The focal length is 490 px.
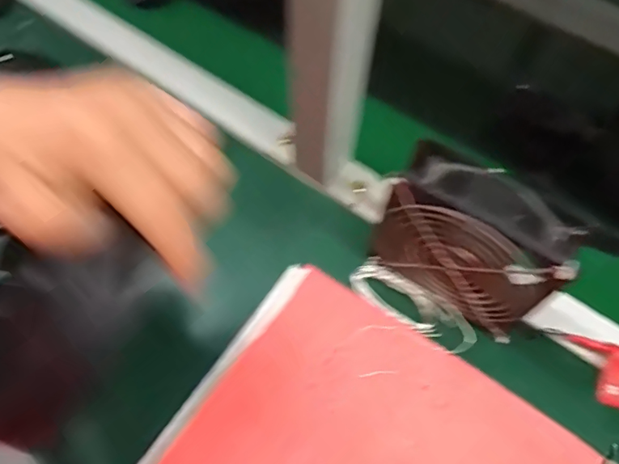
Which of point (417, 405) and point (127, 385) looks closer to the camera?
point (417, 405)

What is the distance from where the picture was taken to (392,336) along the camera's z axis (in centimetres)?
36.4

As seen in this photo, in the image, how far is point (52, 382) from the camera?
1.227ft

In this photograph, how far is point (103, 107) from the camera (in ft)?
0.605

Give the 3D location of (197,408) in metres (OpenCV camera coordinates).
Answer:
(-0.078, 0.123, 0.341)

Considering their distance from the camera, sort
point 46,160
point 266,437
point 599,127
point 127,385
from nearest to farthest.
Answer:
point 46,160 → point 266,437 → point 127,385 → point 599,127

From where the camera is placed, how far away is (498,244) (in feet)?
0.990

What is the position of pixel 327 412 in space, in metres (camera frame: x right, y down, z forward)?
(0.012, 0.124, 0.335)

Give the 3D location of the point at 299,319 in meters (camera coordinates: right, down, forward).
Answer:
(-0.007, 0.065, 0.364)

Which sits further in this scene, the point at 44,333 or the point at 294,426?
the point at 44,333

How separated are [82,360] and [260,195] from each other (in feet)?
0.746

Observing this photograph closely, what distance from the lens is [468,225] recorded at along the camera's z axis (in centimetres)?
30.5

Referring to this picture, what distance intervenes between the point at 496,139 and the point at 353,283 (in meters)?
0.245

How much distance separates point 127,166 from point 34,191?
0.113 feet

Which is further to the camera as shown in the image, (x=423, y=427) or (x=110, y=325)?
(x=110, y=325)

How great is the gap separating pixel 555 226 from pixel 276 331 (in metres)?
0.199

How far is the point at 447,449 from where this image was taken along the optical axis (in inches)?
12.73

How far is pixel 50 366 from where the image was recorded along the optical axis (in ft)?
1.216

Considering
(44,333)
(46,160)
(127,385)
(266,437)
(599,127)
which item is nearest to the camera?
(46,160)

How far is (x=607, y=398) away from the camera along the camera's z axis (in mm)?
356

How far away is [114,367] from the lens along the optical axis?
0.401 metres

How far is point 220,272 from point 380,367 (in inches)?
9.66

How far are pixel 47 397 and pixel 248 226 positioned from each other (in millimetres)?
242
